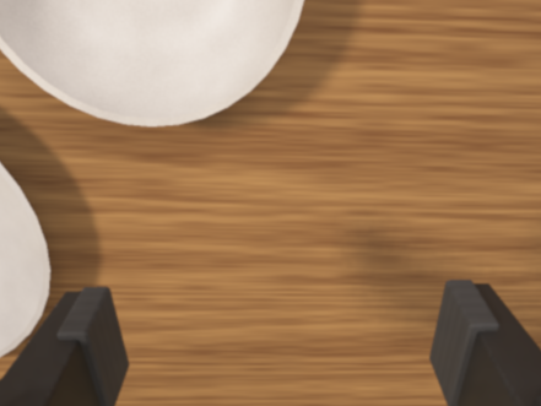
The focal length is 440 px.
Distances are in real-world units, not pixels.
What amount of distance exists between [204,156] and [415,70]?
0.103 meters

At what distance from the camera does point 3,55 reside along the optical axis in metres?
0.186

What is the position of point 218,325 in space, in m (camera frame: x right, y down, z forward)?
(-0.030, 0.071, 0.256)

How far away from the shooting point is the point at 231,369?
0.272 metres

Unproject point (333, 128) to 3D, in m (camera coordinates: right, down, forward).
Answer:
(0.029, -0.035, 0.201)

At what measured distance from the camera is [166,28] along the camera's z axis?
0.177 meters

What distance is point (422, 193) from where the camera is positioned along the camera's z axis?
0.216 m

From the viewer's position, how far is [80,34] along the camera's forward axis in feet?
0.566

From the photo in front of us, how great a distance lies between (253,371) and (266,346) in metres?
0.022

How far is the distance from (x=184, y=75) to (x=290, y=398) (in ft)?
0.697

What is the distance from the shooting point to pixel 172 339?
260mm

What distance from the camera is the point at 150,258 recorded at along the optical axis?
0.234 metres

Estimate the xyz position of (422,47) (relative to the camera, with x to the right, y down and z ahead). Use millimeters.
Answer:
(65, -67, 184)

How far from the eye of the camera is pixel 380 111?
0.647 ft

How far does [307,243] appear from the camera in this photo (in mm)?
230
